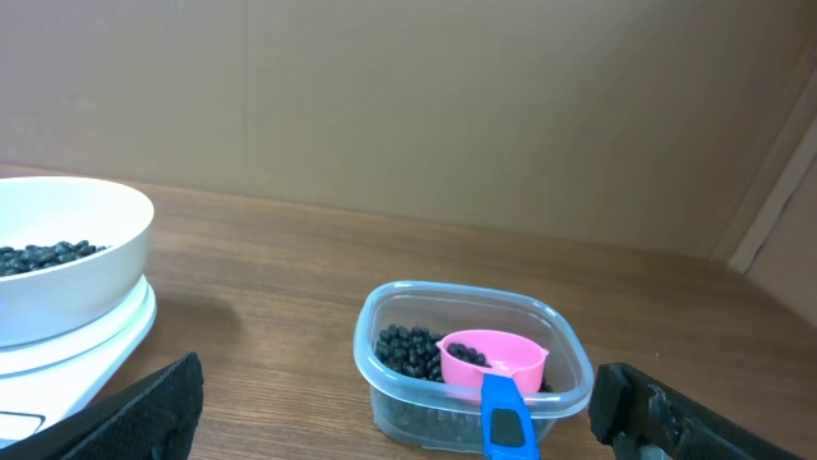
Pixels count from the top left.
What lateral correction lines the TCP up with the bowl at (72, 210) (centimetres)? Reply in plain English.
29.2 cm left.
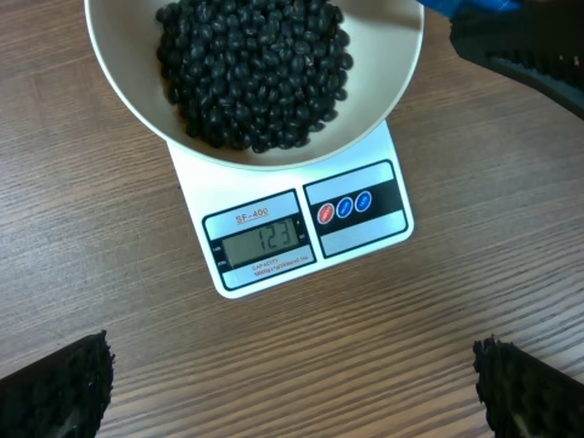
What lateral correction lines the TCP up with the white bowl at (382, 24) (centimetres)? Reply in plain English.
4.7 cm right.
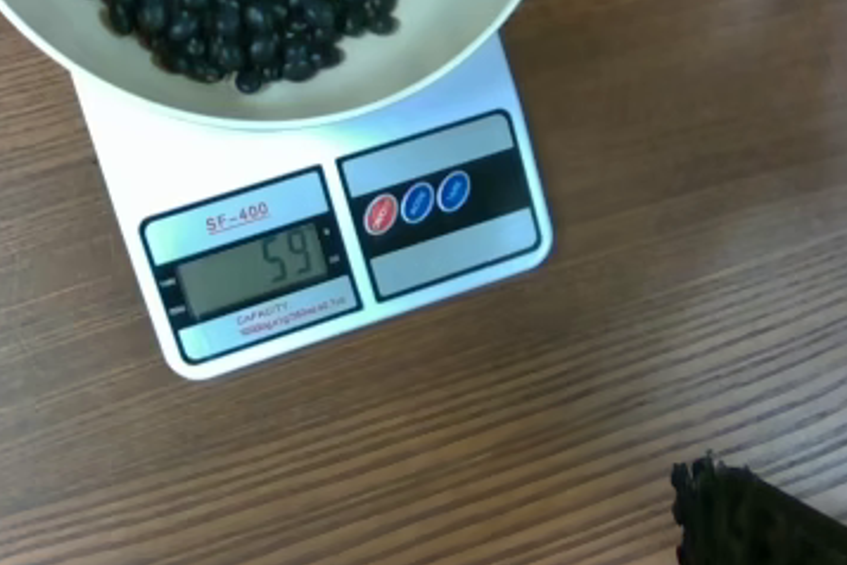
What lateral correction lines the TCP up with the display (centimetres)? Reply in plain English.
3.9 cm left.
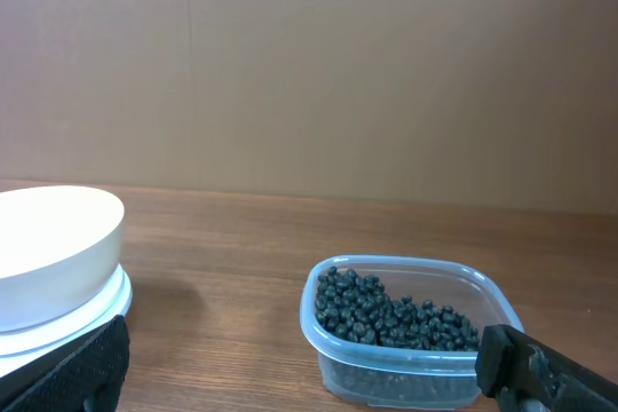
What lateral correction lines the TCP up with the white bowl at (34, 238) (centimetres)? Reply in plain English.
28.1 cm left.
